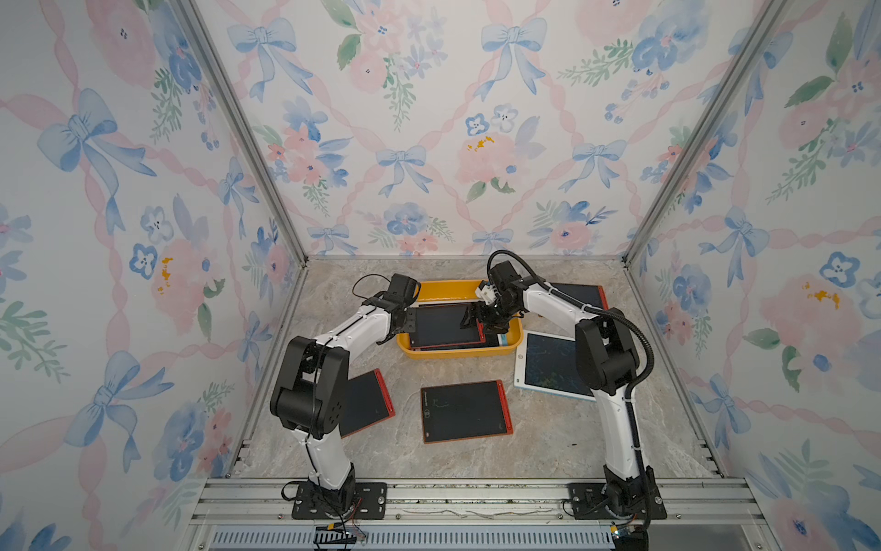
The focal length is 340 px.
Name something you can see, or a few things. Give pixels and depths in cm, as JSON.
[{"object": "aluminium front rail frame", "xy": [420, 516], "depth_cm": 74.4}]
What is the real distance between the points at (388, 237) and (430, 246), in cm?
15.0
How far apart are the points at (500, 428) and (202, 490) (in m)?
0.698
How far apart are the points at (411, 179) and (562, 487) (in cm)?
90.5
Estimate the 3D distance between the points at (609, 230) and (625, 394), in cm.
72.7
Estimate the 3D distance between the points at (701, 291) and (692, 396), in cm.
29.5
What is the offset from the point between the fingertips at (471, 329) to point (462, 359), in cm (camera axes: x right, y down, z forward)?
-2.6, 8.2, -2.0
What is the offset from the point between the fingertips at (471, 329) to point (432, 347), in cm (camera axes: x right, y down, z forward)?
-11.2, 4.8, -2.0
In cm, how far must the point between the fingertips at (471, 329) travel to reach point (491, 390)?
17.8
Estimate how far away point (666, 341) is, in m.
1.068
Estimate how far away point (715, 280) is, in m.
0.878
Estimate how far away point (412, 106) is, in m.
0.876
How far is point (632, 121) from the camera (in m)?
0.898
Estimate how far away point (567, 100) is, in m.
0.862
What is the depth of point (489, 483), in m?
0.788
